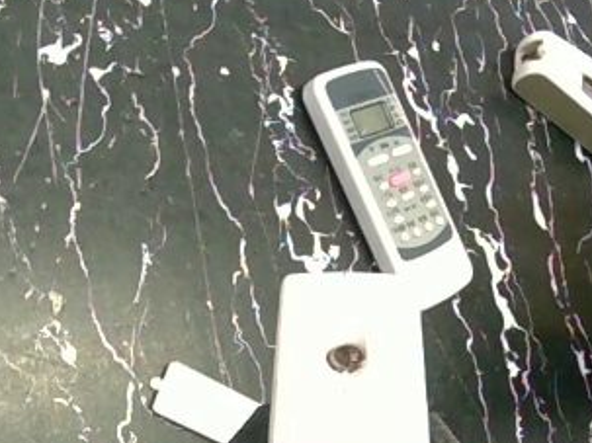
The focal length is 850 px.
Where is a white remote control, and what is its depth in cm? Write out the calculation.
Position in the image: (352, 102)
Endpoints: (337, 69), (441, 300)
Span in the image = √((441 - 337)² + (300 - 69)²) = 253 px
Real span ≈ 13.2 cm
Distance from the camera = focal length × real span / span in the image = 850 × 13.2 / 253 = 44.3 cm
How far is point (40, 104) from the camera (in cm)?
35.3
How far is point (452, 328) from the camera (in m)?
0.47
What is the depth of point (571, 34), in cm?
60.4
